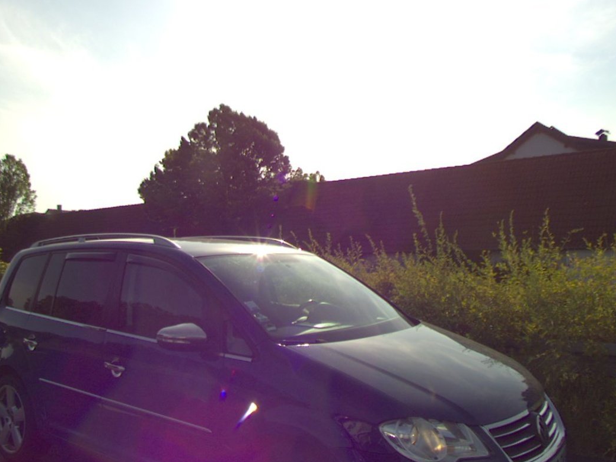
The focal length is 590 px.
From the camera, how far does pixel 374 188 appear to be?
3100 centimetres

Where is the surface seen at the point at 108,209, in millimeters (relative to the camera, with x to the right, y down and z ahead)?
(-15902, -1651, 45970)

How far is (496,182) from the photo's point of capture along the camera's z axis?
27066mm

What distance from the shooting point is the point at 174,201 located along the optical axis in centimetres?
3129

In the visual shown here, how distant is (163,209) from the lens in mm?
31495

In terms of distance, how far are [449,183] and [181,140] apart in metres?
14.5

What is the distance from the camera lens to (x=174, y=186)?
32521mm

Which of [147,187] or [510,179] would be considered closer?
[510,179]

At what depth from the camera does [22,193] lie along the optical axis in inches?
2021

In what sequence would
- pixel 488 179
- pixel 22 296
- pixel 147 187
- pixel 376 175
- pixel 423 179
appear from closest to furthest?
pixel 22 296, pixel 488 179, pixel 423 179, pixel 376 175, pixel 147 187

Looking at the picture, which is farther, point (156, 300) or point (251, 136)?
point (251, 136)

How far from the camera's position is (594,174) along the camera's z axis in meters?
24.7

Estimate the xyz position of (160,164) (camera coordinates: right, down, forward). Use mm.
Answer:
(-8387, -3659, 33104)

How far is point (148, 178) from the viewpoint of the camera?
3498 centimetres

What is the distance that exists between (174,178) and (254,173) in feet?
14.5

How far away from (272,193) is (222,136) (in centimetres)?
511

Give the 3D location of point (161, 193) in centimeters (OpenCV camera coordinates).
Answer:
(-844, -211, 3339)

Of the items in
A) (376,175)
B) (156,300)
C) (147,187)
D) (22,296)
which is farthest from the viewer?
(147,187)

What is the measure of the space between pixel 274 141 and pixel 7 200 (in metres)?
31.3

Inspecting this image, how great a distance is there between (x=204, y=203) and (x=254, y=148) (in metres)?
4.57

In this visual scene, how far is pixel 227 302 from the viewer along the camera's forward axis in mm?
4852

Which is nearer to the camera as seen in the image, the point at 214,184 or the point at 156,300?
the point at 156,300

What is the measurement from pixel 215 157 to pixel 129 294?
26632 millimetres
